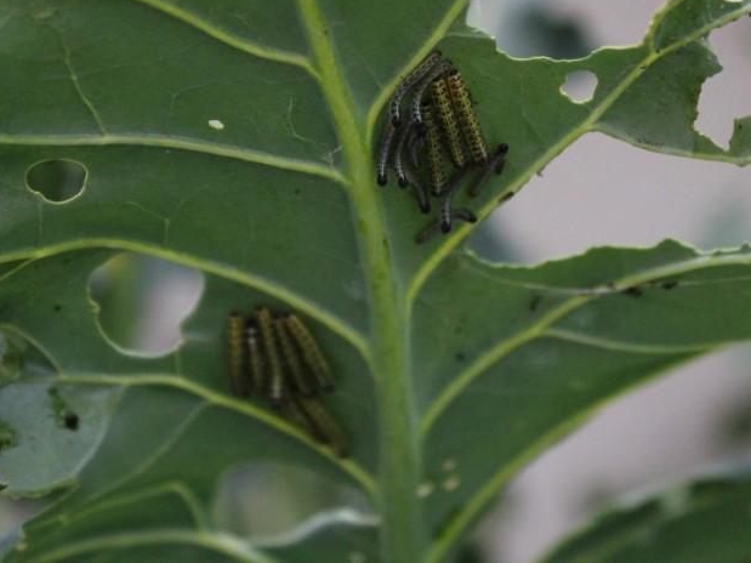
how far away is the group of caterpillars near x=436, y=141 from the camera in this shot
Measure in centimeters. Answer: About 45.8 centimeters.
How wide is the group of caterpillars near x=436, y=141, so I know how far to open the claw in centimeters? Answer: 3.5 centimeters
